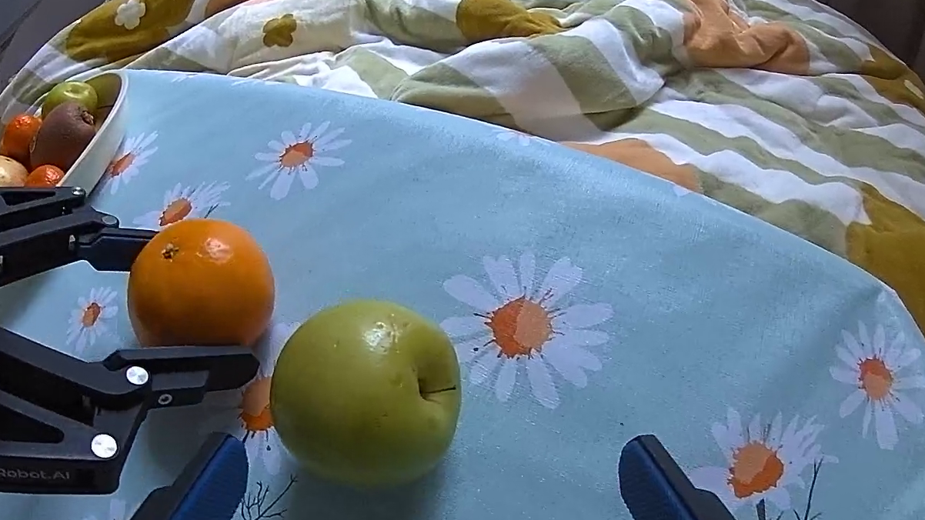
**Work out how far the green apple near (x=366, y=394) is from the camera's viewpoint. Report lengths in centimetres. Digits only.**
11.0

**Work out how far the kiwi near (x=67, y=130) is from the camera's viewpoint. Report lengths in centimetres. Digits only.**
24.3

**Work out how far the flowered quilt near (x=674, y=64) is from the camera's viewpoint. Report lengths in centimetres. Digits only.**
49.6

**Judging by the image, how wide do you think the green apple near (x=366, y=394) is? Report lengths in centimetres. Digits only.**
5.2

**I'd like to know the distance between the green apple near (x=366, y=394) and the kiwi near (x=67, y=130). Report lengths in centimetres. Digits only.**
31.2

